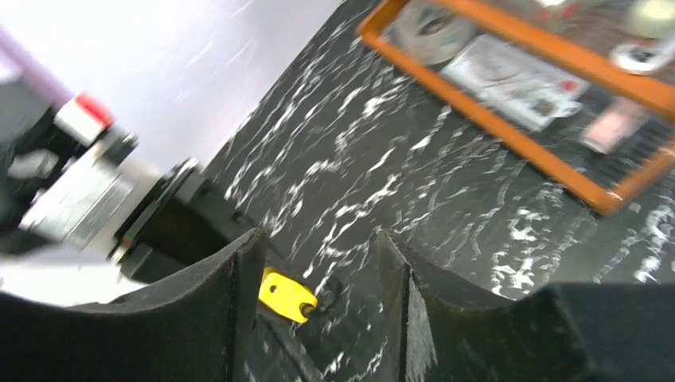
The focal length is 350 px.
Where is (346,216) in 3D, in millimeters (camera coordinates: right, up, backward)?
(13, -34, -546)

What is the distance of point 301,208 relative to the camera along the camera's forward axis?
595 mm

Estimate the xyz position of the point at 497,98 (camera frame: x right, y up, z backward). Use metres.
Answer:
(0.218, 0.132, -0.472)

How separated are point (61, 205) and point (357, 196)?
42.0 centimetres

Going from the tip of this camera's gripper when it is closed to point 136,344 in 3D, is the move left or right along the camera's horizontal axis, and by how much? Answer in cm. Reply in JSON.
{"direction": "left", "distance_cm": 2.2}

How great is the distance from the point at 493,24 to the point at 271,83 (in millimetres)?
516

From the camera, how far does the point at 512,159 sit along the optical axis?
45.3 cm

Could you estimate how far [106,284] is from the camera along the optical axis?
0.460m

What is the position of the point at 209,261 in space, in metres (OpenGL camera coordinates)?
(-0.037, -0.019, -0.098)

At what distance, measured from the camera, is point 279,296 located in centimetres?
26.1

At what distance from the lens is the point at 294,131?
670 millimetres

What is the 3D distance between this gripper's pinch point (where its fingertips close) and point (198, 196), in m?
0.120

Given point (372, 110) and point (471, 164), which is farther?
point (372, 110)

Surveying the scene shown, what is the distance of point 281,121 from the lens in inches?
27.55

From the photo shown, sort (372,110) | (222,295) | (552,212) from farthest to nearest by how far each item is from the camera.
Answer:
(372,110), (552,212), (222,295)

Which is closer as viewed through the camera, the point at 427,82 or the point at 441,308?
the point at 441,308

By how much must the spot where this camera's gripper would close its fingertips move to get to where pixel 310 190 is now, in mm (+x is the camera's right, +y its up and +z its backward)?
(-41, 24, -450)

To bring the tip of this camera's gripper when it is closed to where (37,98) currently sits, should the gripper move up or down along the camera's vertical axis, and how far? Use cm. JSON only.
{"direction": "up", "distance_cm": 7.6}

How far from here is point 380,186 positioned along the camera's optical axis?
535 millimetres

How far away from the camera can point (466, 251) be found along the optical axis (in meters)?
0.441

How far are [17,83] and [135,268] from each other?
0.138 metres

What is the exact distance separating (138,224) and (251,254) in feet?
0.449

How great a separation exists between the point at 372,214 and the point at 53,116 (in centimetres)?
39.7

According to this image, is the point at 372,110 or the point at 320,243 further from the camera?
the point at 372,110

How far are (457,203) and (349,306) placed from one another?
0.209 metres

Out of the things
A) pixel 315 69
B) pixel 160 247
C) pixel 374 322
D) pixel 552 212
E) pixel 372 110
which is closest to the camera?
pixel 160 247

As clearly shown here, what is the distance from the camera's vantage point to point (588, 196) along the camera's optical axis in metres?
0.375
